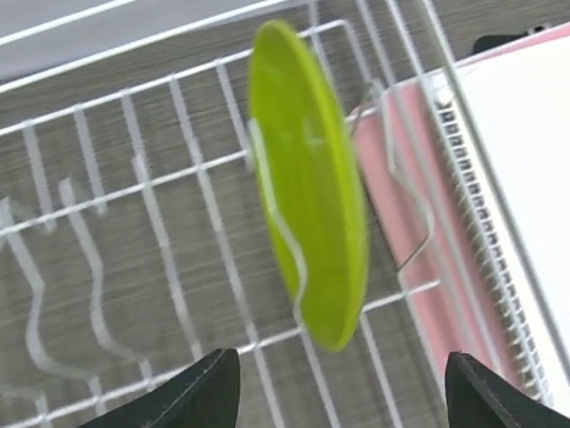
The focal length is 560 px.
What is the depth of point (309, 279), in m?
0.258
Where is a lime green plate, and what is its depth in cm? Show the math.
Position in the image: (316, 196)
Opposite edges: (274, 20), (344, 345)
Span in the image = √((344 − 274)² + (345 − 20)²) = 332 px
Physical span ≈ 13.4 cm
Distance = focal length × physical span / span in the image = 560 × 13.4 / 332 = 22.6 cm
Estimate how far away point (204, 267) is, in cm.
33.6
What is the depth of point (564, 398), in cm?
29.8
